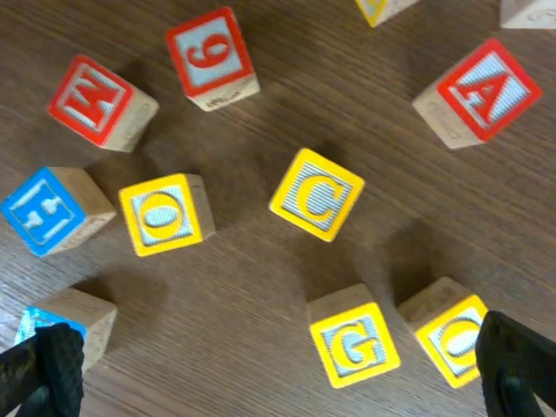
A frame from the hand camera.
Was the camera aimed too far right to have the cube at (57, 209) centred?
Yes
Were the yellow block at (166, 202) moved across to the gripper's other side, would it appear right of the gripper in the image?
Yes
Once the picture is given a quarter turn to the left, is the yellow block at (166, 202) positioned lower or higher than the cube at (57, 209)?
Higher
